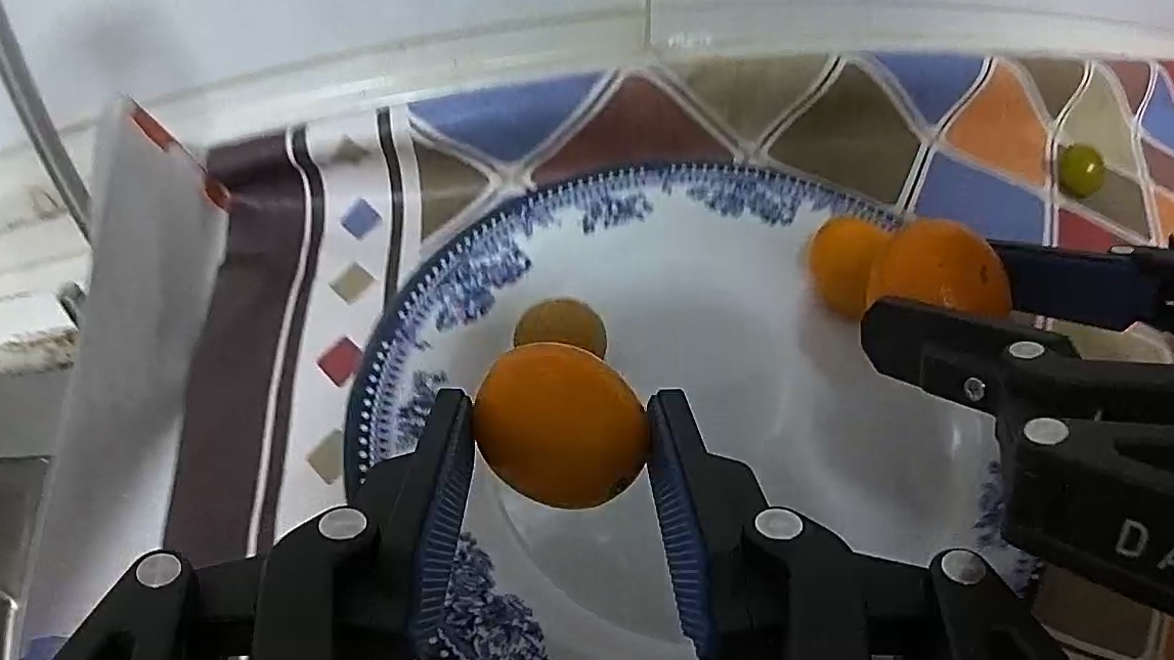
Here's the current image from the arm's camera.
Is the small glossy orange citrus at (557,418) narrower than 14 millimetres or not? Return JSON. Answer: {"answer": false}
In this photo, would you say the small glossy orange citrus is down or up from the blue-and-white patterned plate at (563,644)? Return JSON. Answer: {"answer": "up"}
